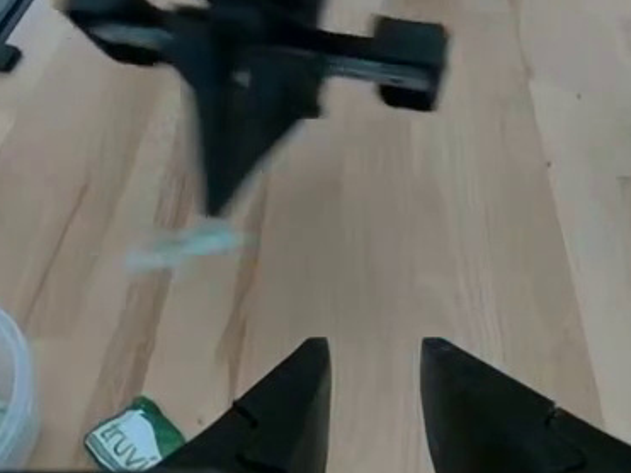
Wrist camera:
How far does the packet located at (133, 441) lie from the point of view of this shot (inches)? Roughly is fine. Roughly 10 inches from the viewpoint.
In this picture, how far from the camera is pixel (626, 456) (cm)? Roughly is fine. The camera is 6 centimetres from pixel (626, 456).
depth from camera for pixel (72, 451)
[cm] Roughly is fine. 25 centimetres from the camera.
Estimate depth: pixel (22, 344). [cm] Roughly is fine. Roughly 24 centimetres.
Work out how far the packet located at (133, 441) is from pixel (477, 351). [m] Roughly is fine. Best guess: 0.18 metres.
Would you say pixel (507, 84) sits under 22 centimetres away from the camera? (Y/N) N
